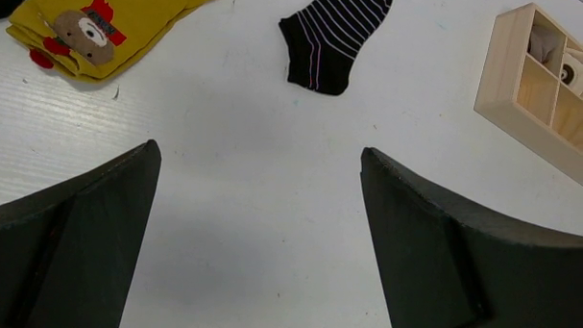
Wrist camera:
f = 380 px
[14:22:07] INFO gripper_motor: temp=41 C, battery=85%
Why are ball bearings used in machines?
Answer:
They reduce friction between moving parts.
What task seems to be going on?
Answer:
Tidying
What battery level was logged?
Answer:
85%
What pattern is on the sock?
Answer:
It has thin, light stripes on a black background.
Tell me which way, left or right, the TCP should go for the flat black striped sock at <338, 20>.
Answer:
right
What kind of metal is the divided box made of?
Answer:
Wood
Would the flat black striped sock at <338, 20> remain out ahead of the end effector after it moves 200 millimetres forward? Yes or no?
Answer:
yes
